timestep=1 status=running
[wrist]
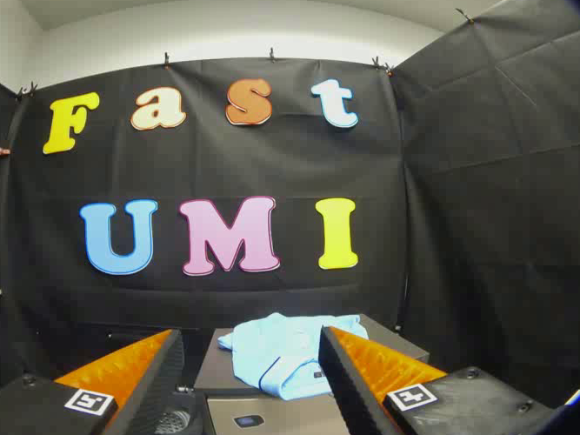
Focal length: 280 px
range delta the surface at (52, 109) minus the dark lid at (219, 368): 50.4 cm.
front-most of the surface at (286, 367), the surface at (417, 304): The surface at (286, 367).
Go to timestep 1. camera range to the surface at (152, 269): 95.5 cm.
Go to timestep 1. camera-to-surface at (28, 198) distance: 85.0 cm.
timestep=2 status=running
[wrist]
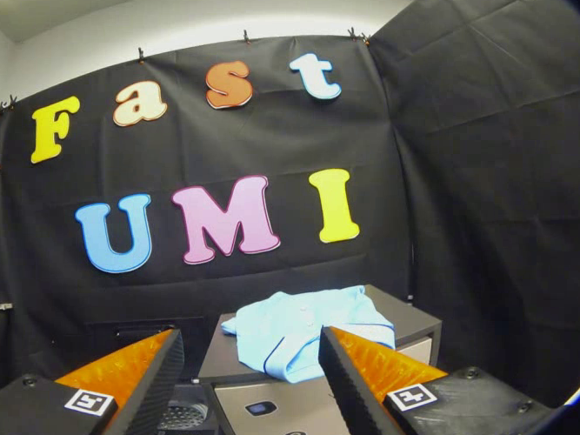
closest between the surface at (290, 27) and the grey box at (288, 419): The grey box at (288, 419).
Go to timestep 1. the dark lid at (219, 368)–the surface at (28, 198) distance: 117.0 cm.
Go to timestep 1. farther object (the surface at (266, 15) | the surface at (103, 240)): The surface at (266, 15).
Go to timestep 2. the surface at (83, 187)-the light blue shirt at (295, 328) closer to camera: The light blue shirt at (295, 328).
